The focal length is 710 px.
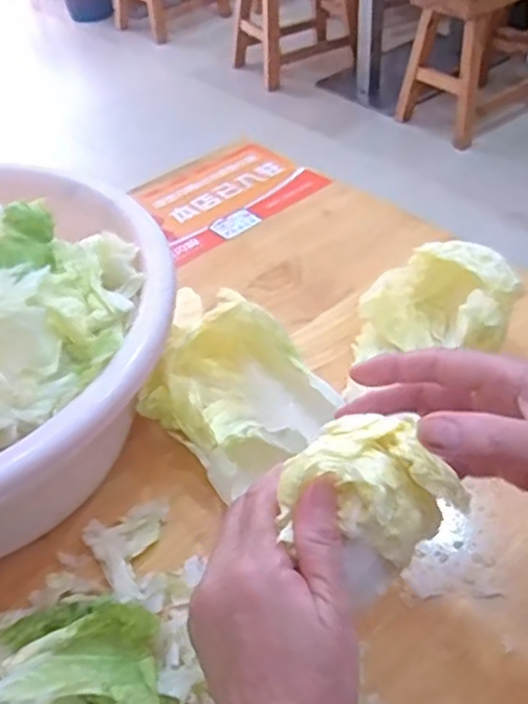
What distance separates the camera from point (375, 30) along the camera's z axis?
7.917ft

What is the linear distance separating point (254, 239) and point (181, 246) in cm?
6.8

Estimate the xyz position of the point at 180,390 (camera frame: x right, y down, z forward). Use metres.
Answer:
(-0.054, 0.025, 0.464)

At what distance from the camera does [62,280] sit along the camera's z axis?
0.42m

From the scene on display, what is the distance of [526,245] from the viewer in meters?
1.90

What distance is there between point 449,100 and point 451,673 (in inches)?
86.46

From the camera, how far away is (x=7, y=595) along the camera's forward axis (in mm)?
414

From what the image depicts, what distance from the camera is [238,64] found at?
2769 mm

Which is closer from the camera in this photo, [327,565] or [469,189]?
[327,565]

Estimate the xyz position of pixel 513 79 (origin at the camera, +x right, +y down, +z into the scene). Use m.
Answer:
(0.889, -0.969, 2.574)

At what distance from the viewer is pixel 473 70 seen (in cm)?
218.1

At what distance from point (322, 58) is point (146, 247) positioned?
2.47 m

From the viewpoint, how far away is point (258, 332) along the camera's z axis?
1.604ft

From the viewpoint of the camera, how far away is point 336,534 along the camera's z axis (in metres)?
0.31

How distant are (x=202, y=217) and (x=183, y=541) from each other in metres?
0.38

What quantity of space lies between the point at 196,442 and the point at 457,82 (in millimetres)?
1982

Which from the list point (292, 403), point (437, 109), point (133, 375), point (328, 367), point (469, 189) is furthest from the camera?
point (437, 109)

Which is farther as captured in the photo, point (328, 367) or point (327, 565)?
point (328, 367)

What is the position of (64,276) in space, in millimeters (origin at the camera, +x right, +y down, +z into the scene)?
(-117, -44, 419)

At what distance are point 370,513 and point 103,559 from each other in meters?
0.19

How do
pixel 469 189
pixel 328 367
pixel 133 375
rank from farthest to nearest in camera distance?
pixel 469 189 > pixel 328 367 > pixel 133 375

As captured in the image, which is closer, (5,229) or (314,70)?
(5,229)

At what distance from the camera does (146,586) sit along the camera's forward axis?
1.363 ft
